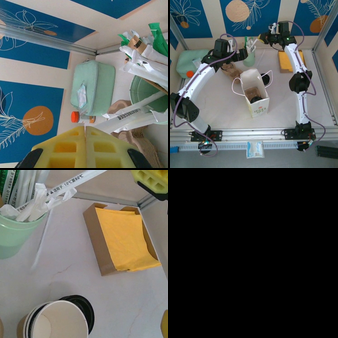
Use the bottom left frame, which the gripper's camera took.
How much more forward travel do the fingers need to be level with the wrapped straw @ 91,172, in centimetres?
Roughly 15.2 centimetres

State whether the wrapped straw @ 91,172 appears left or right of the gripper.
Right

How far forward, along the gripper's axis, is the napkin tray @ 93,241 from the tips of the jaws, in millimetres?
Roughly 415 millimetres

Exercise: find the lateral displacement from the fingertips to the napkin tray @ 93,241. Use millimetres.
68 millimetres right

